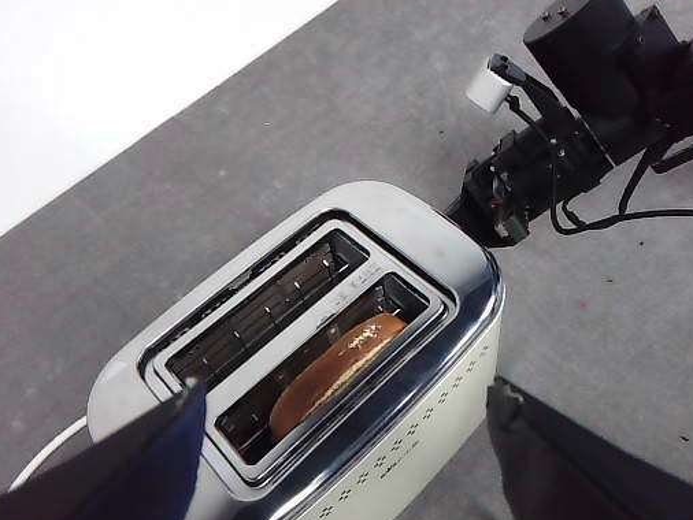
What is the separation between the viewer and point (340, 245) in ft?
1.380

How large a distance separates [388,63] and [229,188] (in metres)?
0.264

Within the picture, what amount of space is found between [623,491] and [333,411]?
258mm

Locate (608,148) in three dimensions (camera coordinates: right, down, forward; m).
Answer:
(0.181, -0.077, 0.432)

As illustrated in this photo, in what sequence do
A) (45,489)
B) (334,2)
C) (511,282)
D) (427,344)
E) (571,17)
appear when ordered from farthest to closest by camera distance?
(334,2)
(511,282)
(571,17)
(427,344)
(45,489)

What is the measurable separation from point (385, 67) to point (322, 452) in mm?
578

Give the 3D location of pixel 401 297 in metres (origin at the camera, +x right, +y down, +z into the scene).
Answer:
(0.035, 0.024, 0.389)

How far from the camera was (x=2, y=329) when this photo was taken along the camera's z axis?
64.3cm

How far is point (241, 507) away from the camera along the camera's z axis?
31.4 centimetres

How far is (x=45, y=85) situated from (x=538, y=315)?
555mm

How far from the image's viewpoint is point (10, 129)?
667mm

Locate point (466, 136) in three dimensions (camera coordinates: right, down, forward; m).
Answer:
(0.133, -0.138, 0.694)

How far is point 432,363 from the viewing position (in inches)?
13.66

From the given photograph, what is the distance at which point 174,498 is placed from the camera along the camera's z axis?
0.109 meters

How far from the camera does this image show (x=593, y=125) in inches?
16.87

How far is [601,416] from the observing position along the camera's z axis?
19.38 inches

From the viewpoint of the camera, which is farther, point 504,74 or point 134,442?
point 504,74

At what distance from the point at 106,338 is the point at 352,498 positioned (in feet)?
1.174

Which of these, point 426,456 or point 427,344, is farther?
point 426,456

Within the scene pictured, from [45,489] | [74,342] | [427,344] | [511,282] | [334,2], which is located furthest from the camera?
[334,2]

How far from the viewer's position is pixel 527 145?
460mm

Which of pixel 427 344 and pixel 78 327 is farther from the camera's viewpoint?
pixel 78 327

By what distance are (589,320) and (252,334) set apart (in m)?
0.303
